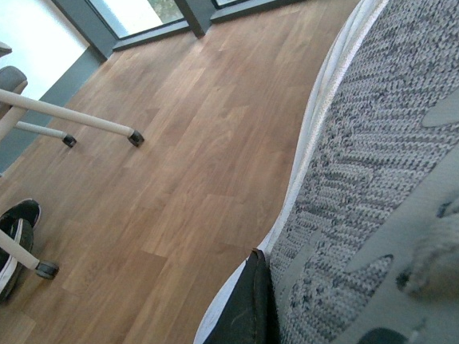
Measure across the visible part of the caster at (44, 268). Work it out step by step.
Real span: about 5.6 cm
Edges: (37, 265), (56, 274)
Span in pixels = sqrt((56 - 37)^2 + (274 - 265)^2) = 21 px
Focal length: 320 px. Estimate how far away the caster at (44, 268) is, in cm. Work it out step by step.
Distance from the camera = focal length * real span / span in pixels = 320 * 5.6 / 21 = 85.3 cm
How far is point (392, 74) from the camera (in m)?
0.081
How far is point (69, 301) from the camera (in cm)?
81.3
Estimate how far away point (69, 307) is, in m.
0.801
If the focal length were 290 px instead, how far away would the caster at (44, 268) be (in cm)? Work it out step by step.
Distance from the camera = focal length * real span / span in pixels = 290 * 5.6 / 21 = 77.3 cm
